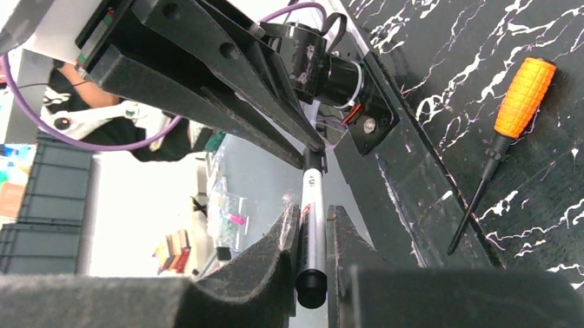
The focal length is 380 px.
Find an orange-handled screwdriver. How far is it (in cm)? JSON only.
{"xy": [527, 89], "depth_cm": 29.0}
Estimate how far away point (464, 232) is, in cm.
34.5
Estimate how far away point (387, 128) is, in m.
0.444
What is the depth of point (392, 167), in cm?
43.6
